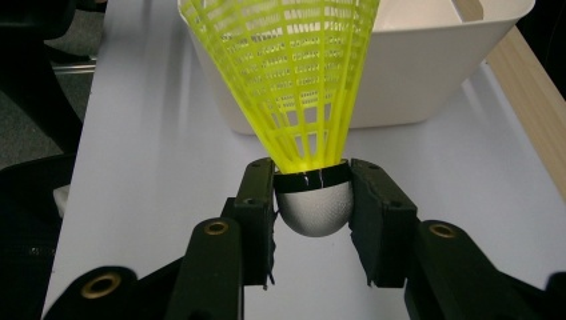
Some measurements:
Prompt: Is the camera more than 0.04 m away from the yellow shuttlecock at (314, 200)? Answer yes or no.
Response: yes

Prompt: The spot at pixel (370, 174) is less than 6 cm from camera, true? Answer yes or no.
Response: no

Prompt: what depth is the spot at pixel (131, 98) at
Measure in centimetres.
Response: 34.7 cm

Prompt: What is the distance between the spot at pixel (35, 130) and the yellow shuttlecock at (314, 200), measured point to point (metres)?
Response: 1.366 m

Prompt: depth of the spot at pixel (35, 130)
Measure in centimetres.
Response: 107.7 cm

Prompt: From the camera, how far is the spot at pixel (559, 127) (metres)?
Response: 0.361 m

